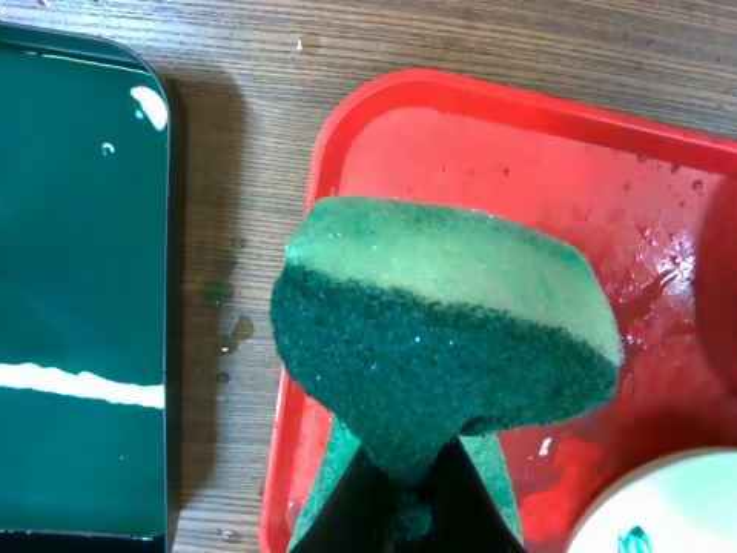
What's the z-distance of the green sponge @ (x=444, y=332) from the camera?
65 mm

Which one's further back, the spot at (x=71, y=378) or the spot at (x=181, y=28)?
the spot at (x=71, y=378)

What's the straight distance from the spot at (x=734, y=226) over to the green sponge @ (x=444, y=332)?
254 mm

